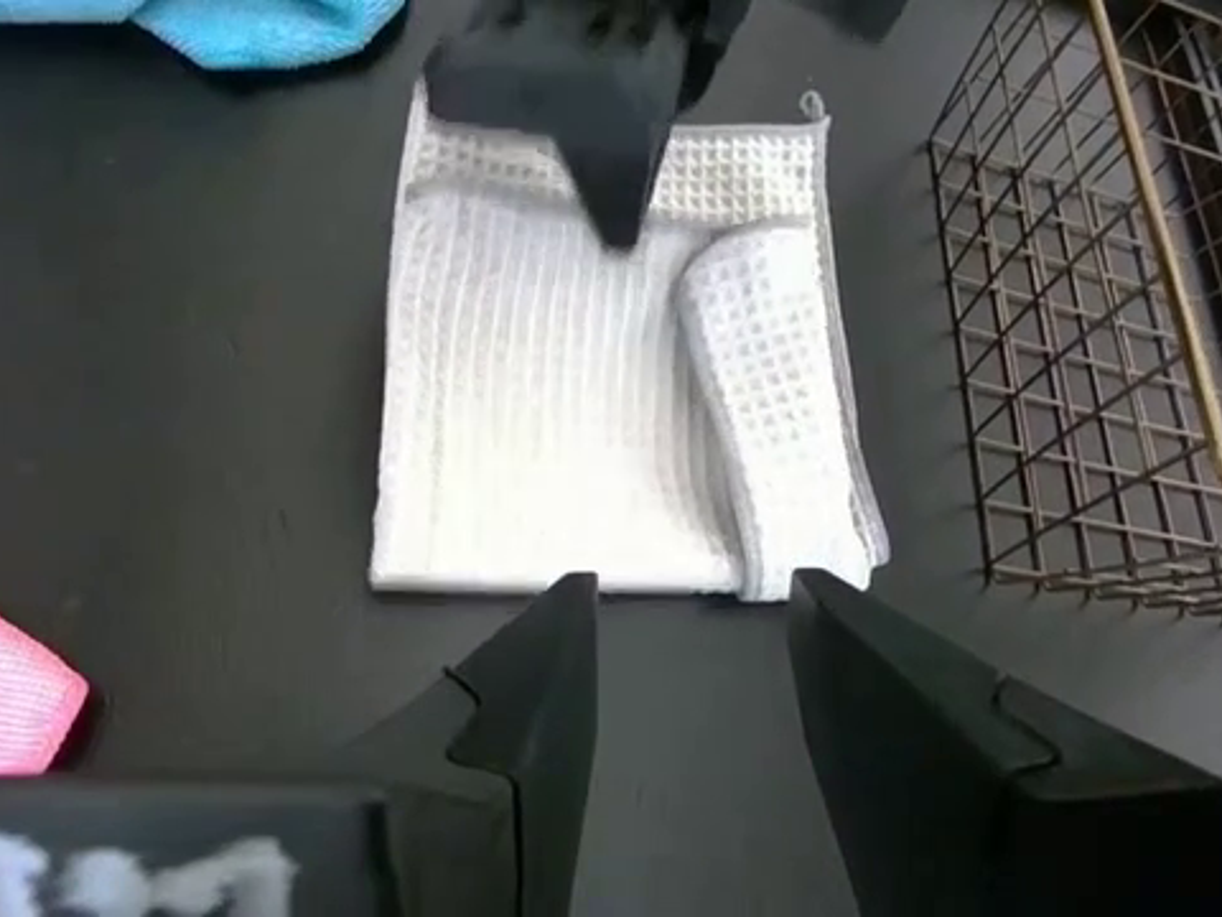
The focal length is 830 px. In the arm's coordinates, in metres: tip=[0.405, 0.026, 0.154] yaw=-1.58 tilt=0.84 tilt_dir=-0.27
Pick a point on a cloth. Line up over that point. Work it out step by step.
Cloth: at (622, 419)
Spot straight below the gripper: (494, 743)
Gap right in the image ≈ 0.037 m
Gap up in the image ≈ 0.111 m
Image right, in the arm's axes = (cos(yaw), sin(yaw)) = (cos(-1.58), sin(-1.58)) = (-0.009, -1.000)
Image up, in the arm's axes = (-sin(yaw), cos(yaw)) = (1.000, -0.009)
Move = gap right × image right + gap up × image up = 0.037 × (-0.009, -1.000) + 0.111 × (1.000, -0.009) = (0.111, -0.038) m
Goal = tip + move = (0.405, 0.026) + (0.111, -0.038) = (0.516, -0.012) m
Distance to move = √(0.111² + (-0.038)²) = 0.117 m
Already lined up (within 0.02 m)? 0.117 ≥ 0.02, so no
